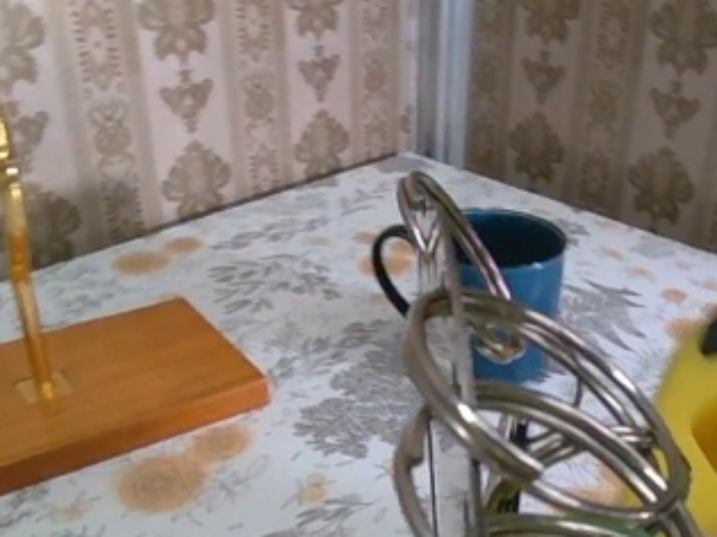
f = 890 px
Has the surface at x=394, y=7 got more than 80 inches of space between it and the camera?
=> No
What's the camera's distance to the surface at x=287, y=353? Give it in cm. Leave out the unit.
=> 57.6
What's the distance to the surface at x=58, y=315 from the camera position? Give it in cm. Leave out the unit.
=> 62.2
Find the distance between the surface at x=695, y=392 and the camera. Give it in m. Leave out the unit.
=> 0.104
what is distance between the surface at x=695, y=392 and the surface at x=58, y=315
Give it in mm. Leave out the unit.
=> 571
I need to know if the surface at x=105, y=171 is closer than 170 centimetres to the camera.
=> Yes
